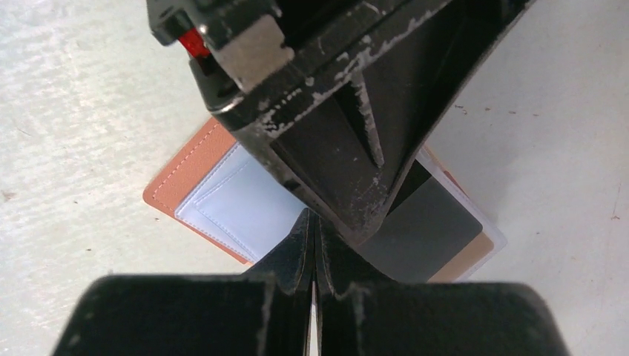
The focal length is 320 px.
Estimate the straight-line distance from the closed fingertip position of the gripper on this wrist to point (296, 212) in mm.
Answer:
12

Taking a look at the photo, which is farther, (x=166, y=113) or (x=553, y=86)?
(x=553, y=86)

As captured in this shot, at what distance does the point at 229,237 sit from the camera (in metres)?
0.155

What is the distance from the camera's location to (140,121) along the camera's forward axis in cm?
12.5

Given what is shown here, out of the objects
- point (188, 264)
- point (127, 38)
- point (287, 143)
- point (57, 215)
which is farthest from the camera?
point (188, 264)

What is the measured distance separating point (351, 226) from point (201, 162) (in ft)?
0.232

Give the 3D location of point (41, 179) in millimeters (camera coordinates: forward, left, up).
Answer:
(126, 110, -1)

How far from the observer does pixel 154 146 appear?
0.130m

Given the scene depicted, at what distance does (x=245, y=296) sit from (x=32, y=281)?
0.168 m

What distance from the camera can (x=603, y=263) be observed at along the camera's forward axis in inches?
9.09

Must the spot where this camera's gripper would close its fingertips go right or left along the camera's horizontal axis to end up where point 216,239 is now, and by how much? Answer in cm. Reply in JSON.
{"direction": "left", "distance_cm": 4.7}

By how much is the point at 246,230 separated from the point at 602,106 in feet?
0.657

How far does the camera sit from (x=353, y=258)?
8.8 centimetres

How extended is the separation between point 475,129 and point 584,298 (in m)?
0.193

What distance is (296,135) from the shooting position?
0.076 metres

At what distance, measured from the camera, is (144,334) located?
0.097ft

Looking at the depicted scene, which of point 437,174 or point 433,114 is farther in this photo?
point 437,174

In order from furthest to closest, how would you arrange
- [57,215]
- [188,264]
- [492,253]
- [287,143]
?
[492,253], [188,264], [57,215], [287,143]

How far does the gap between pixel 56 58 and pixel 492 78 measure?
179 millimetres

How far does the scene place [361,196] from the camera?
10.3 cm

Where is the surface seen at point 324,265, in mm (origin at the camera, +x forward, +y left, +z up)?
(83, -2, -22)

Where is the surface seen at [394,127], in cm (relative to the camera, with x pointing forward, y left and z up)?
(9.1, -2.2, 1.5)

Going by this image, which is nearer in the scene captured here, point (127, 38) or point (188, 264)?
point (127, 38)

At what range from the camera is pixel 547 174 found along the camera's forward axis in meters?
0.183

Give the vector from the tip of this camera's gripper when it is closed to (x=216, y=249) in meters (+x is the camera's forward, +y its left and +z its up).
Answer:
(0.007, 0.048, -0.018)

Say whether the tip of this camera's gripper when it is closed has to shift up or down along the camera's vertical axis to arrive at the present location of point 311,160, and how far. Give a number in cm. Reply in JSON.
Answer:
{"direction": "up", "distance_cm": 2.1}

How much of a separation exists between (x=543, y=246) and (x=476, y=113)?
11.7 centimetres
